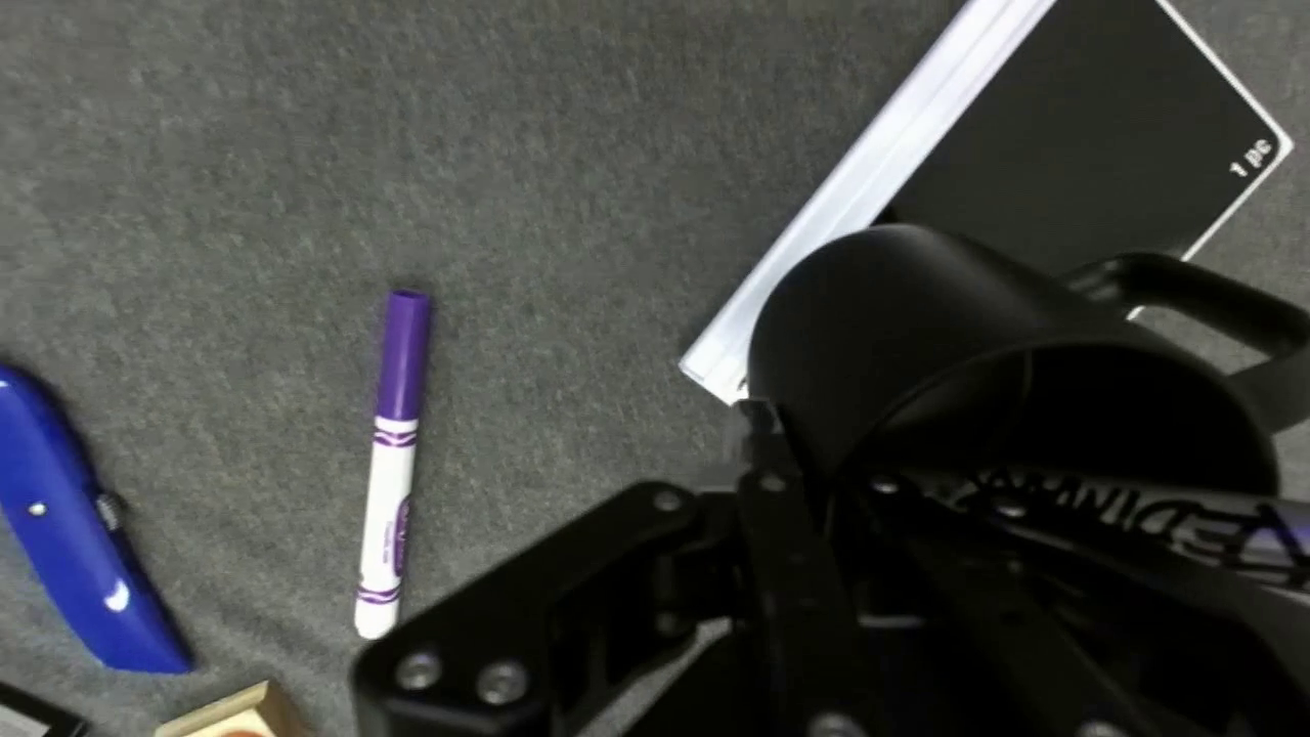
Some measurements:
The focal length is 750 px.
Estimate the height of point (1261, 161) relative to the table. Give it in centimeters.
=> About 1.5 cm.
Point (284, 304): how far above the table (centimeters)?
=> About 0.0 cm.
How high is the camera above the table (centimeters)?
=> About 26.8 cm.
